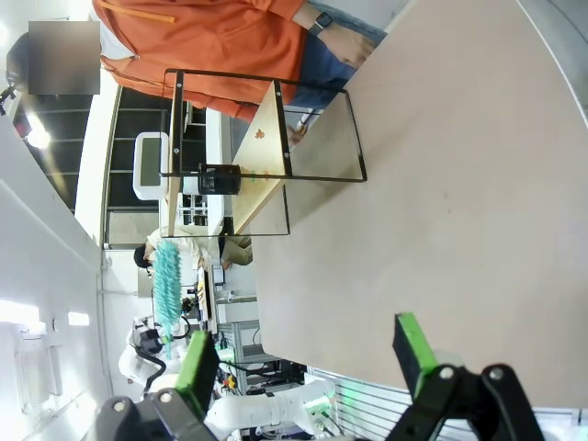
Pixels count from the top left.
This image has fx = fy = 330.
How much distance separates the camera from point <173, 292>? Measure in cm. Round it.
It's about 96 cm away.

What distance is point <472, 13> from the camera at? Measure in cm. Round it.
I'd say 33 cm.

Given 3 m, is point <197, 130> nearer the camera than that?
No

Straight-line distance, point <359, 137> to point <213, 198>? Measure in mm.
Straight line: 1846 mm.

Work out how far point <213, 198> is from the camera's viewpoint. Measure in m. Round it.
I'd say 2.32 m.

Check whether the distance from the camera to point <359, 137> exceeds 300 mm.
Yes

